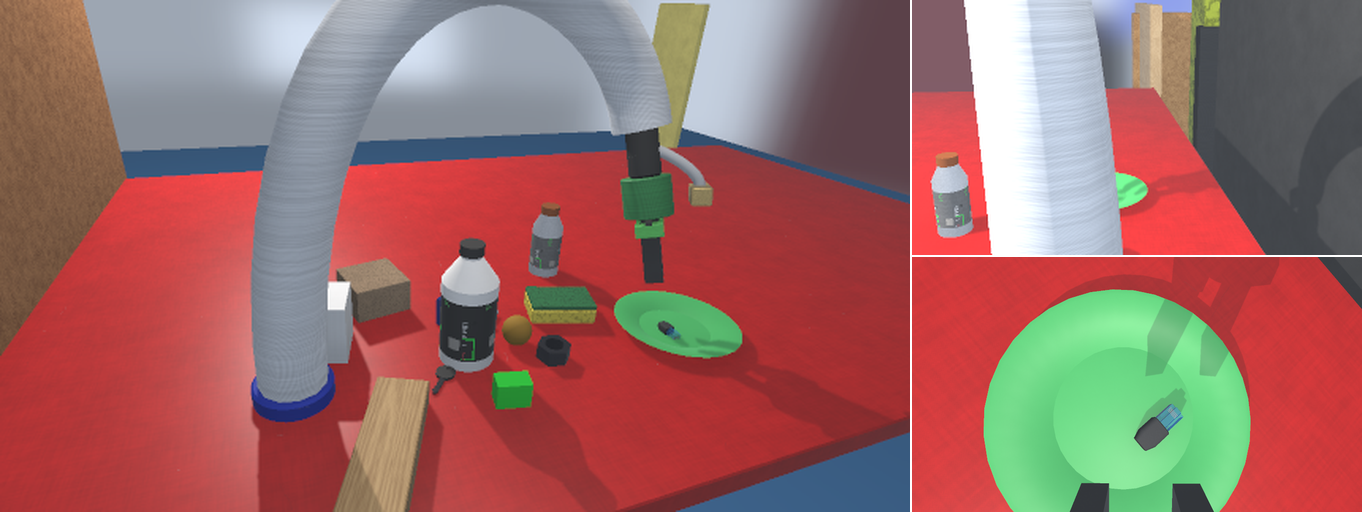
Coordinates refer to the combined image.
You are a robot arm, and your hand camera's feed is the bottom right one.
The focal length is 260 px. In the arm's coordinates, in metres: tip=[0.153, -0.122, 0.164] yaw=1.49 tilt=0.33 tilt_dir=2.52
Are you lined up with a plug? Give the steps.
Plug: at (1157, 428)
Spot straight below the gripper: (1120, 477)
Gap right in the picture: about 0.022 m
Gap up in the picture: about 0.032 m
Picture right, in the arm's axes = (cos(yaw), sin(yaw)) = (cos(1.49), sin(1.49)) = (0.081, 0.997)
Picture up, in the arm's axes = (-sin(yaw), cos(yaw)) = (-0.997, 0.081)
Move = gap right * picture right + gap up * picture up = 0.022 * (0.081, 0.997) + 0.032 * (-0.997, 0.081) = (-0.030, 0.025) m
Target = tip + move = (0.153, -0.122) + (-0.030, 0.025) = (0.123, -0.097) m
Length of the move = sqrt((-0.030)^2 + 0.025^2) = 0.039 m
Lined up (within 0.02 m)? 0.039 >= 0.02, so no
